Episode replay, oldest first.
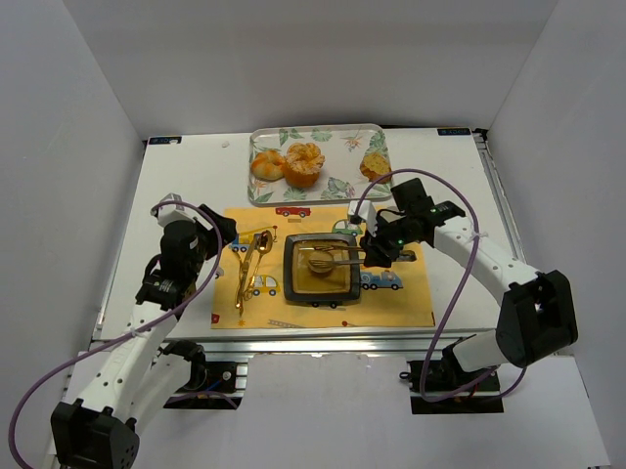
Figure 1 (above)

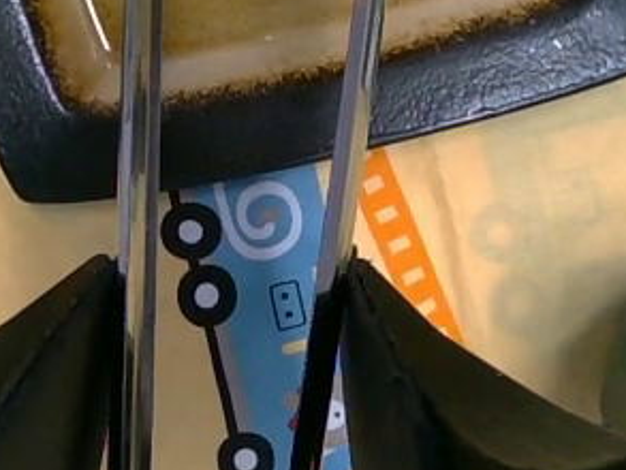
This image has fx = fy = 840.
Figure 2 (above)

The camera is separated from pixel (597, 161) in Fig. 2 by 25.0 cm.
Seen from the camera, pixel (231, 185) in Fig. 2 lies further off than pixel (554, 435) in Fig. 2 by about 17.6 cm.
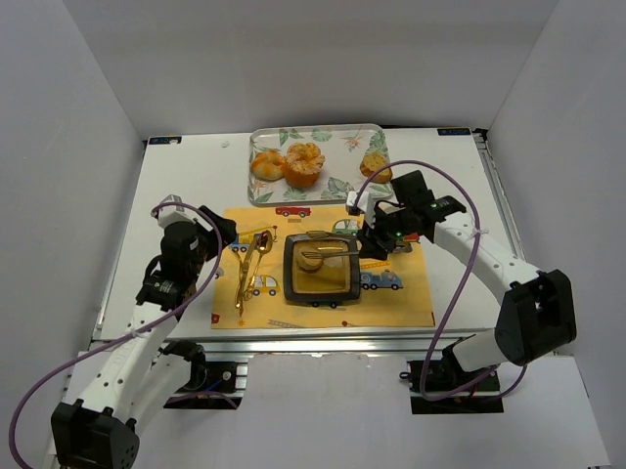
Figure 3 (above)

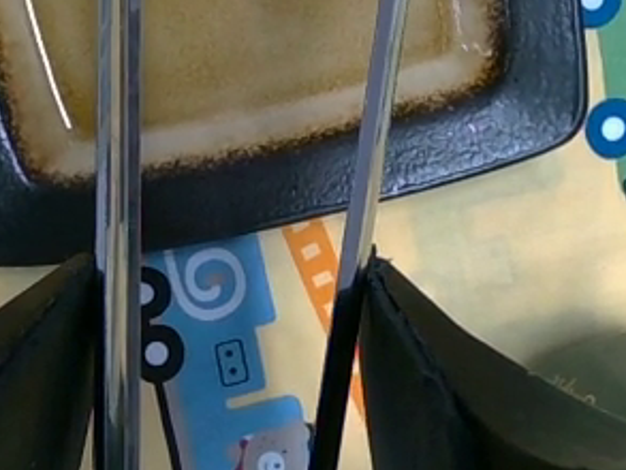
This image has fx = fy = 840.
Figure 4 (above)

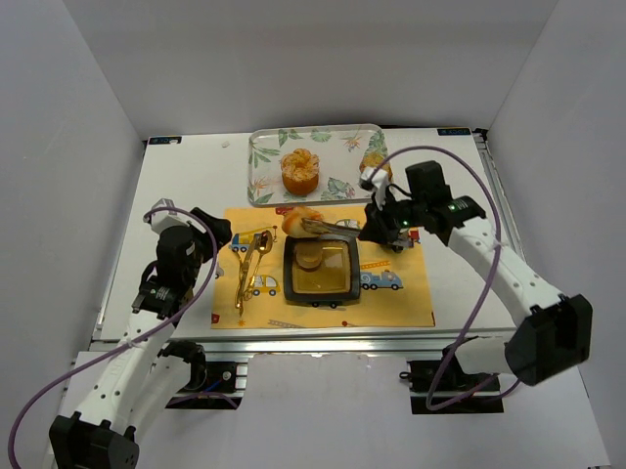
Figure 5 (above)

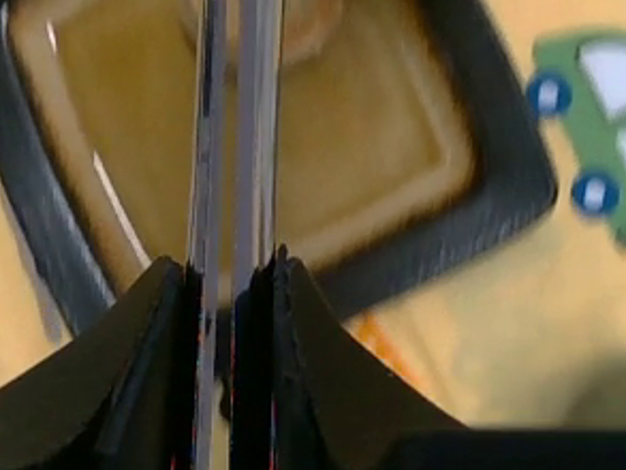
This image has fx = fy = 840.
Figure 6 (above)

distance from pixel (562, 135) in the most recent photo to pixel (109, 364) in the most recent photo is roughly 27.1 cm
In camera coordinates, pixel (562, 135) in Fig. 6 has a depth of 33.1 cm.
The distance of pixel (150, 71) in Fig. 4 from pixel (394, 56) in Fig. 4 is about 7.7 cm.
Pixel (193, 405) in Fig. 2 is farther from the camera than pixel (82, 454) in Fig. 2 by 15.5 cm.
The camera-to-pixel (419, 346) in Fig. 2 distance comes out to 10.3 cm.
